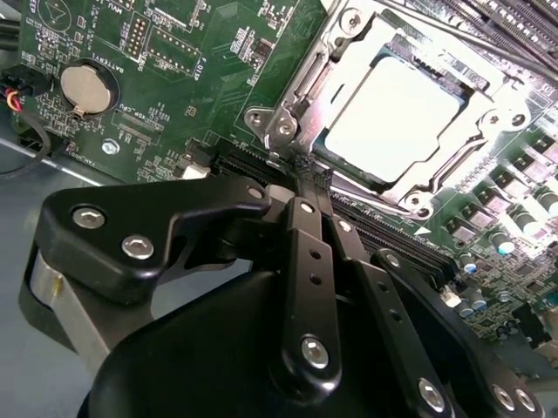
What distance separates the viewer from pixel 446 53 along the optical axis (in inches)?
4.99

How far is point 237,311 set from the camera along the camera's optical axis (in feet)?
0.240

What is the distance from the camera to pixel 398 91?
130 mm

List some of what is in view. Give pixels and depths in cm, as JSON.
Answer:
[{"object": "thin metal lever", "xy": [296, 88], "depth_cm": 13.5}, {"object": "round coin battery", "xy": [88, 88], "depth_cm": 13.8}, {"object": "cover", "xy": [475, 144], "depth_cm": 14.4}, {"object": "cpu", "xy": [393, 117], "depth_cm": 13.6}, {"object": "green board", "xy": [175, 51], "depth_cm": 13.5}]

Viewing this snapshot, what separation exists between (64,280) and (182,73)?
0.323 feet

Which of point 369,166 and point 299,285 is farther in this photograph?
point 369,166

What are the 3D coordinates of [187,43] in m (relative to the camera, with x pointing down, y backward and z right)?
(-0.063, -0.133, -0.035)

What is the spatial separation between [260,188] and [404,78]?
0.067m

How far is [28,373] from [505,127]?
34.6 centimetres

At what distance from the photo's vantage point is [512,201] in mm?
164

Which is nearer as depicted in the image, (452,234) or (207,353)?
(207,353)

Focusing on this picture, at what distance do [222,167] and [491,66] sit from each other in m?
0.114

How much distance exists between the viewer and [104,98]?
140 mm

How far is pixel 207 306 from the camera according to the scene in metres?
0.071

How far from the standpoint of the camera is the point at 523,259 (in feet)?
0.608

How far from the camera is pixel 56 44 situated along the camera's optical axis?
0.136m

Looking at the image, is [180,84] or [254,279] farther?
[180,84]

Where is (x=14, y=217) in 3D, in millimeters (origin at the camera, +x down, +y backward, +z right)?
(4, -132, -102)
